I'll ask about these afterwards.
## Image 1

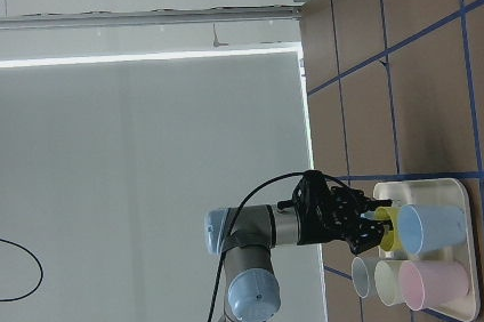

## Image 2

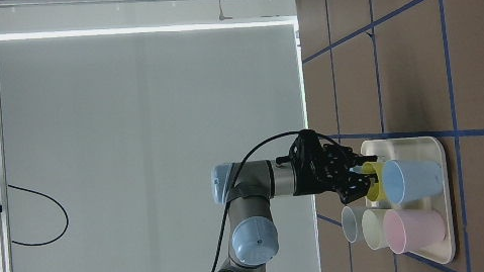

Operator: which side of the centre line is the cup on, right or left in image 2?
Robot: right
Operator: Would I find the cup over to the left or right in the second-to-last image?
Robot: right
